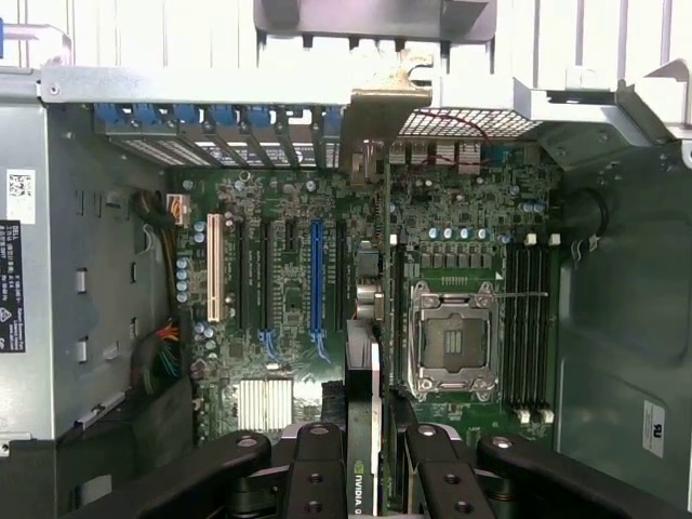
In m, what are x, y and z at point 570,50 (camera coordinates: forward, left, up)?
(0.373, -0.200, 0.190)

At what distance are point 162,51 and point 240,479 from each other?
1.231 ft

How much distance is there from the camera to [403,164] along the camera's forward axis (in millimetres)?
346

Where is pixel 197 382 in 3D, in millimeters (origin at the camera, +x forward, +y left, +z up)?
(351, 122, -97)

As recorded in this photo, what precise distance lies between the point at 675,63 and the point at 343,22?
246 mm

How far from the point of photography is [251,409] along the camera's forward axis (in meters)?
0.351

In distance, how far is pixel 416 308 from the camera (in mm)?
355

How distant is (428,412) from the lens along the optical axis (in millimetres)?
360

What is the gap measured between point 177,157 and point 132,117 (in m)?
0.067

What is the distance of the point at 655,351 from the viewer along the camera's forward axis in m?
0.245

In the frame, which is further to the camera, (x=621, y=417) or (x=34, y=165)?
(x=621, y=417)

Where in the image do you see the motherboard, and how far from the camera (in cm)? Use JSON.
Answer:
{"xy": [281, 325], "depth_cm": 35.3}

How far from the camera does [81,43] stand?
1.168 feet

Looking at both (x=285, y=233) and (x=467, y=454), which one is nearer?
(x=467, y=454)

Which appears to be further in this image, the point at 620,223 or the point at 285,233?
the point at 285,233

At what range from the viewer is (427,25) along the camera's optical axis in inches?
14.30

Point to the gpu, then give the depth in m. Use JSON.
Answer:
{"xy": [364, 373], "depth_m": 0.130}

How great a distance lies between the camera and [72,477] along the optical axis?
21.5cm

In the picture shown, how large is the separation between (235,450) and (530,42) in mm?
411
